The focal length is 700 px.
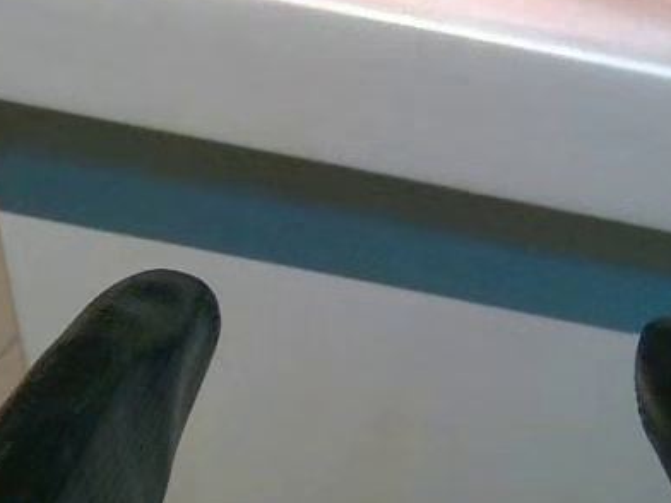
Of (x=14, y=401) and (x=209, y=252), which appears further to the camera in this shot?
(x=209, y=252)

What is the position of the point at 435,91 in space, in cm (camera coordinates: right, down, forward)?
(2.1, -3.3, 14.6)

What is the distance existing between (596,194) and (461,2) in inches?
2.09

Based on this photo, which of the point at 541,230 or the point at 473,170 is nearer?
the point at 473,170

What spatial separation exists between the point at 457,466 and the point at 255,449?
7.1 centimetres

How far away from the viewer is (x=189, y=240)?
0.20 meters

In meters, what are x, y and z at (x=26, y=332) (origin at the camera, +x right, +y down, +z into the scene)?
(-0.099, 0.026, 0.230)

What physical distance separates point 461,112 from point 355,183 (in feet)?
0.13

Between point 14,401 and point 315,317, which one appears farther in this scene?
point 315,317

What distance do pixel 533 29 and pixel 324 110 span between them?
0.05 meters

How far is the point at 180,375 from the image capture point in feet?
0.29

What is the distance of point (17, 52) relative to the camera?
0.509 ft

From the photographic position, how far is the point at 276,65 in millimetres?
148

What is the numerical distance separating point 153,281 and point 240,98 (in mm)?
68

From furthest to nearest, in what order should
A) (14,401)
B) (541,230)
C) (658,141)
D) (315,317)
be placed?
(315,317)
(541,230)
(658,141)
(14,401)

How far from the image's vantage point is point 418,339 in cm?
20.6

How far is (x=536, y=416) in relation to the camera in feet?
0.71

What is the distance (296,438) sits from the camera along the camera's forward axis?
0.24 meters

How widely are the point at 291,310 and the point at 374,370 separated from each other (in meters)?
0.03

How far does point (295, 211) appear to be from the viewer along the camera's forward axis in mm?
185

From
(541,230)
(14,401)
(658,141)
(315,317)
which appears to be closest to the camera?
(14,401)

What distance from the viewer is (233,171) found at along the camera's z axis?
0.18 metres

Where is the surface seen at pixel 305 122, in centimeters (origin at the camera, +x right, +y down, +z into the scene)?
(-0.6, -2.8, 15.3)
